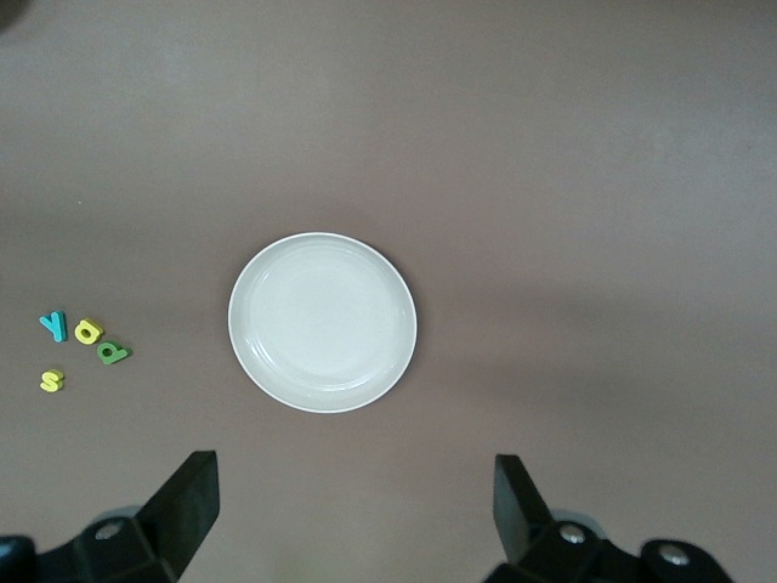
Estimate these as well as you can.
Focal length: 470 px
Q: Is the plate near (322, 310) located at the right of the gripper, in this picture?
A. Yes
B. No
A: B.
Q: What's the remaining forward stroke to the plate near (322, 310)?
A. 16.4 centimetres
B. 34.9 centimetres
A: B.
